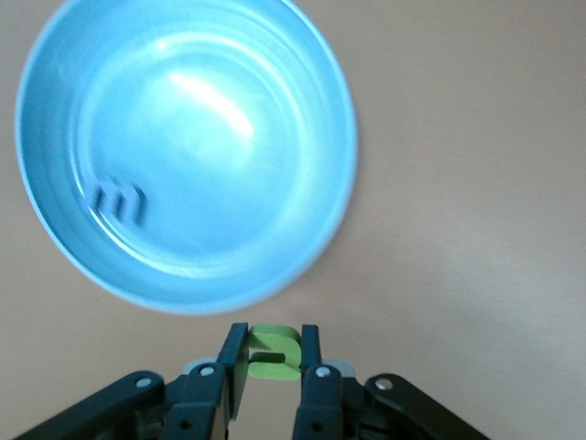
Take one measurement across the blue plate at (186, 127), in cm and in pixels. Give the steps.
Actual span ≈ 19.6 cm
Opposite edges: (19, 156), (355, 156)
Span in the image = 355 - 19 = 336 px
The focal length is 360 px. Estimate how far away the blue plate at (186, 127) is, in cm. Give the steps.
Depth = focal length * actual span / span in the image = 360 * 19.6 / 336 = 21.0 cm
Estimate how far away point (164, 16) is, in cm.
20.7
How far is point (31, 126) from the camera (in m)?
0.208
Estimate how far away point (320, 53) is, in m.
0.196
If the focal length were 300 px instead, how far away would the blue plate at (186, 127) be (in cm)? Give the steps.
Depth = focal length * actual span / span in the image = 300 * 19.6 / 336 = 17.5 cm
